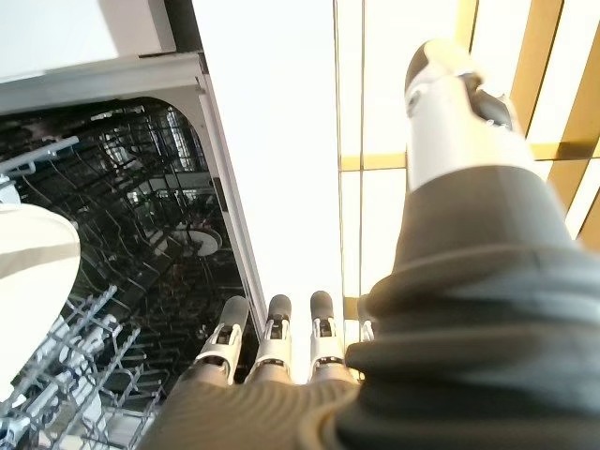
34cm: is the point at (397, 203) farther than that from the camera? (yes/no)
yes
